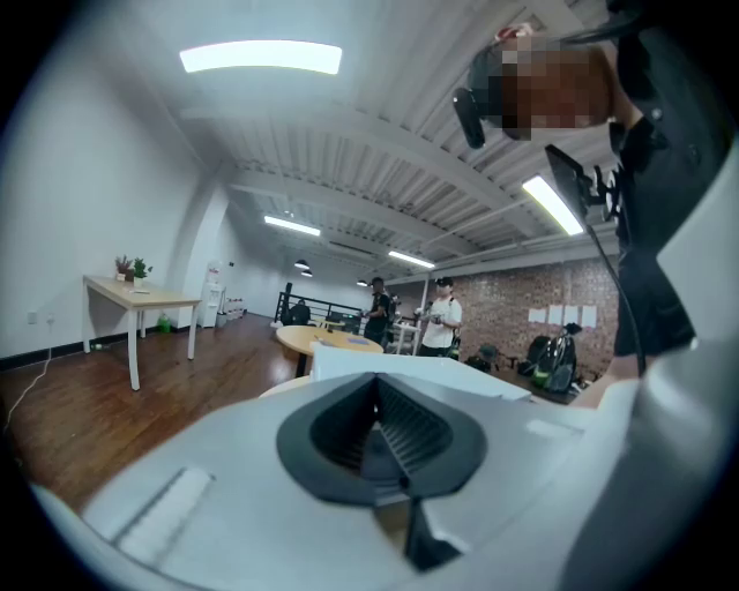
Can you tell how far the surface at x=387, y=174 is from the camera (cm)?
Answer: The camera is 213.8 cm from the surface at x=387, y=174.
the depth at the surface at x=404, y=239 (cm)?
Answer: Looks like 413.9 cm.
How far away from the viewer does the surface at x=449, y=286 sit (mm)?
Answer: Estimated at 2004 mm.
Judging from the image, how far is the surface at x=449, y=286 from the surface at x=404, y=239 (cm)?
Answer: I get 243.8 cm.
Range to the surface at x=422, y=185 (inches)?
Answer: The depth is 86.4 in.
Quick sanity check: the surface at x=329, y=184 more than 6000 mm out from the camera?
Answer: Nope
